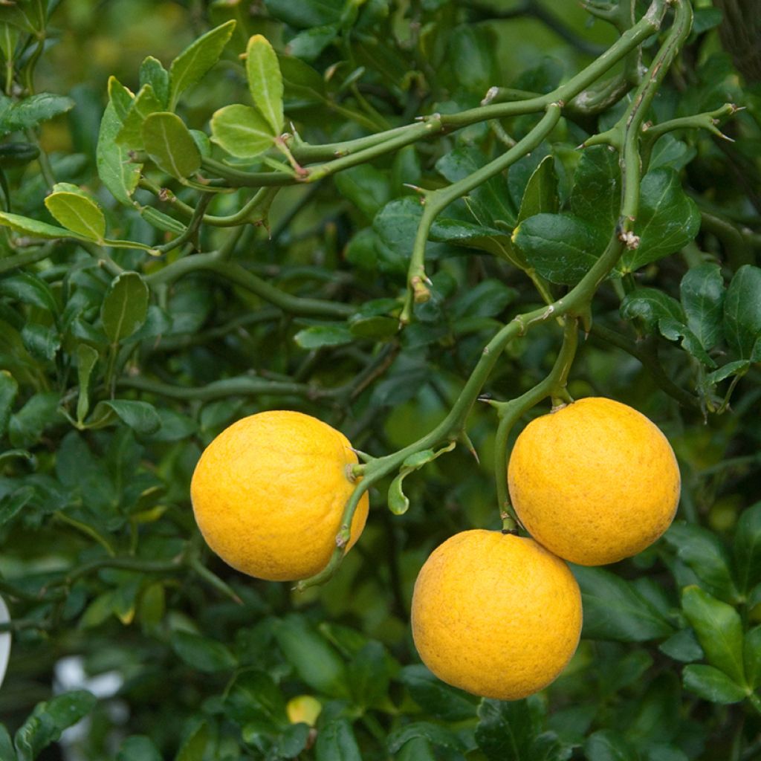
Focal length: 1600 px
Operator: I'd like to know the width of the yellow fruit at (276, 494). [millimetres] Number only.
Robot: 41
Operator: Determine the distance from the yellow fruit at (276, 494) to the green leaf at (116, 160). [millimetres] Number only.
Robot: 98
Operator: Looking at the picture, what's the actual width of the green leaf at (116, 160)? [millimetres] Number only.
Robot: 11
